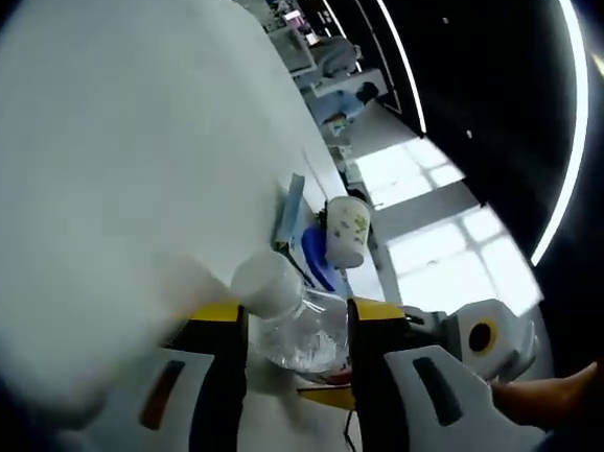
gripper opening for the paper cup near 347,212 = 2.1 in
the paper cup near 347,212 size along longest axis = 3.8 in
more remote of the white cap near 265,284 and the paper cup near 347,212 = the paper cup
